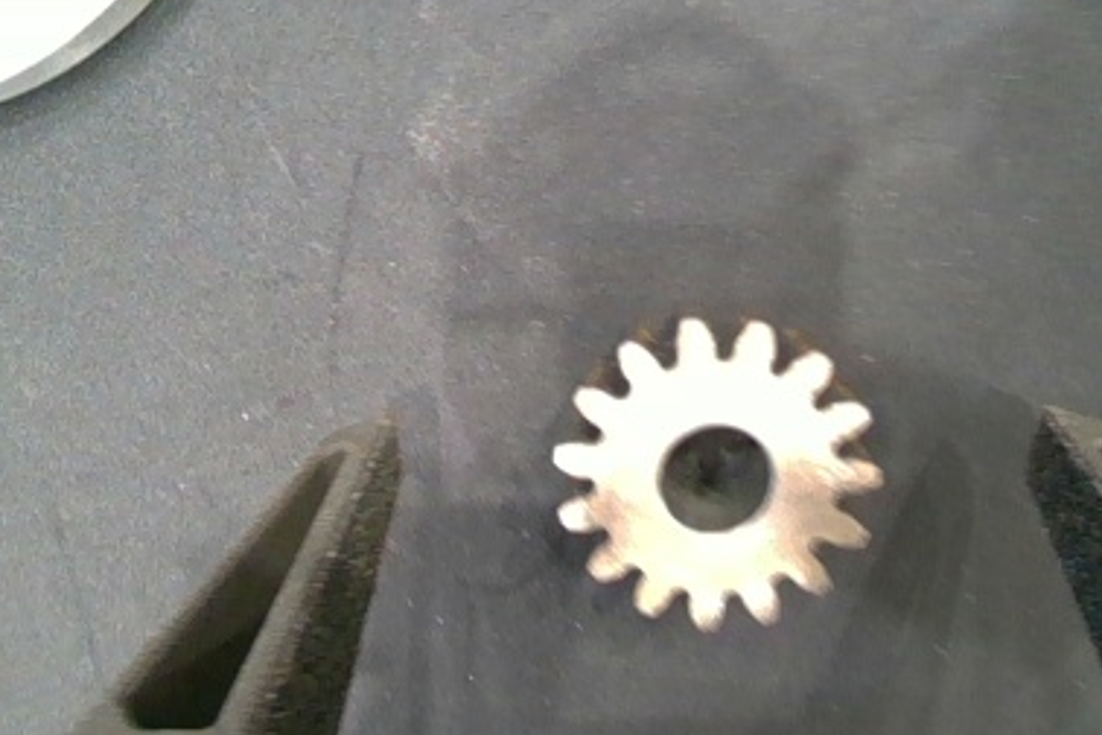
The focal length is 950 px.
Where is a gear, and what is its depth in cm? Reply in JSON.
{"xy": [715, 395], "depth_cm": 12.1}
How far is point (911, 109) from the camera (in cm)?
13.3
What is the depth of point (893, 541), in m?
0.151
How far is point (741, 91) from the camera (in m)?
0.133
